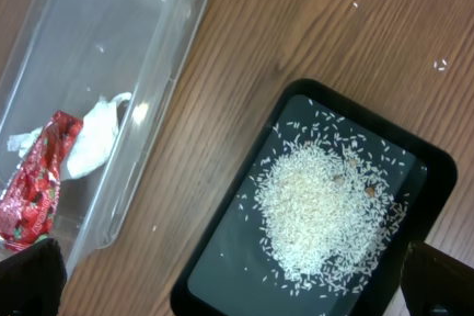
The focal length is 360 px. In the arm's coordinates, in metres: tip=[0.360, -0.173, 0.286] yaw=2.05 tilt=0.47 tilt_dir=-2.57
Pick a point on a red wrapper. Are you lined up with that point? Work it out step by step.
Red wrapper: at (21, 218)
Going straight down, the gripper lands at: (245, 171)
Gap right in the image: about -0.206 m
Gap up in the image: about -0.041 m
Image right, in the arm's axes = (cos(yaw), sin(yaw)) = (cos(2.05), sin(2.05)) = (-0.461, 0.887)
Image up, in the arm's axes = (-sin(yaw), cos(yaw)) = (-0.887, -0.461)
Move = gap right * image right + gap up * image up = -0.206 * (-0.461, 0.887) + (-0.041) * (-0.887, -0.461) = (0.131, -0.164) m
Target = tip + move = (0.360, -0.173) + (0.131, -0.164) = (0.491, -0.337) m
Distance to move = sqrt(0.131^2 + (-0.164)^2) = 0.210 m
Lined up (within 0.02 m)? 0.210 >= 0.02, so no
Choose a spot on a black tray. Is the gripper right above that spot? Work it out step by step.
Black tray: at (223, 296)
Going straight down, the gripper lands at: (245, 171)
Gap right in the image: about -0.023 m
Gap up in the image: about -0.135 m
Image right, in the arm's axes = (cos(yaw), sin(yaw)) = (cos(2.05), sin(2.05)) = (-0.461, 0.887)
Image up, in the arm's axes = (-sin(yaw), cos(yaw)) = (-0.887, -0.461)
Move = gap right * image right + gap up * image up = -0.023 * (-0.461, 0.887) + (-0.135) * (-0.887, -0.461) = (0.130, 0.042) m
Target = tip + move = (0.360, -0.173) + (0.130, 0.042) = (0.490, -0.131) m
Distance to move = sqrt(0.130^2 + 0.042^2) = 0.137 m
Lined up (within 0.02 m)? 0.137 >= 0.02, so no
